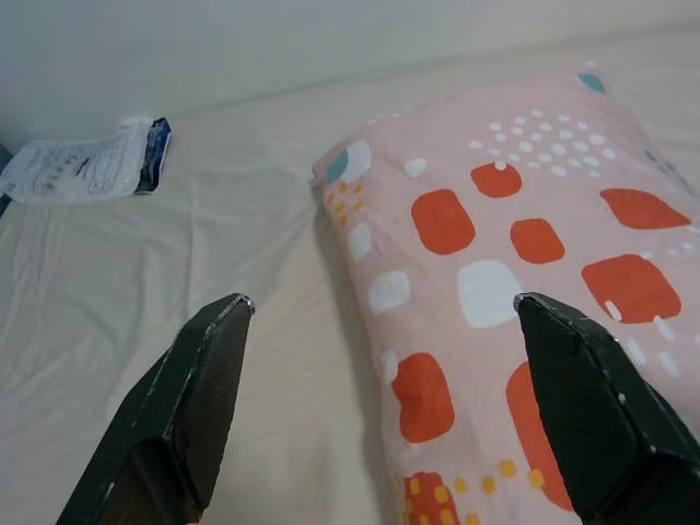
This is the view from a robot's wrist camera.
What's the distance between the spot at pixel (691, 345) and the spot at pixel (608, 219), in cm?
roughly 11.6 centimeters
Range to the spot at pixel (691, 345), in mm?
It's about 286 millimeters away.
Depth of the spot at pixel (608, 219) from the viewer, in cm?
About 35.9 centimeters from the camera.
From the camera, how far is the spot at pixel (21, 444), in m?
About 0.534 meters from the camera.
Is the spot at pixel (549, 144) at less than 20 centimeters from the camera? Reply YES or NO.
NO
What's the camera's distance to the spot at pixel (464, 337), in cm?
About 32.8 centimeters.
